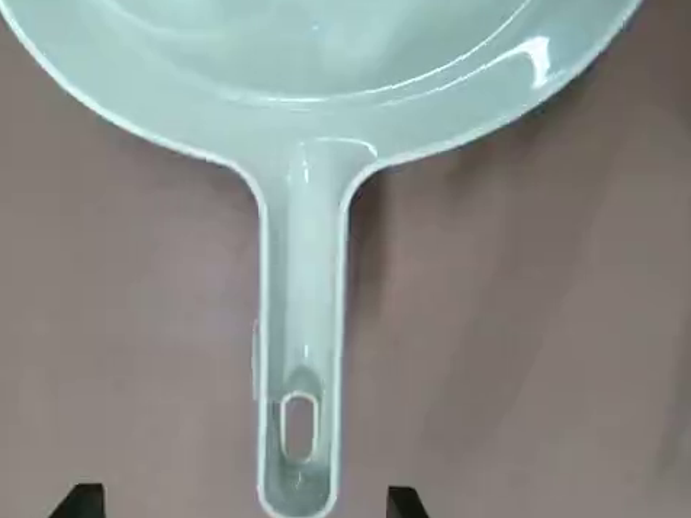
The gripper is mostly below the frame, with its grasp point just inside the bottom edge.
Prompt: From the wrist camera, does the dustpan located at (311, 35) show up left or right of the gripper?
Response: right

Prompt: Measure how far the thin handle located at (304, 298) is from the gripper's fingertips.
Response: 73 mm

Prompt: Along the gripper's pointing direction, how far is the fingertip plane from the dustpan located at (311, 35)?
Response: 77 mm

